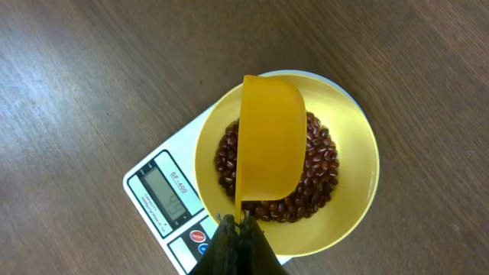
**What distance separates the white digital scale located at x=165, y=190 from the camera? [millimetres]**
About 235 mm.

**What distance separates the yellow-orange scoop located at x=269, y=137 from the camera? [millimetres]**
About 102 mm.

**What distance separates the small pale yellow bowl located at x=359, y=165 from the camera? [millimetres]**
About 169 mm.

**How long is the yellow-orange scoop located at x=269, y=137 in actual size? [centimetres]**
Around 5.6 cm long.

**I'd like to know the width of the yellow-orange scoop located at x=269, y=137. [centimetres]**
Around 2.9 cm, I'd say.

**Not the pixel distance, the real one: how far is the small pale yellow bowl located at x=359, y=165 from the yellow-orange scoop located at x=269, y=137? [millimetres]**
98 mm

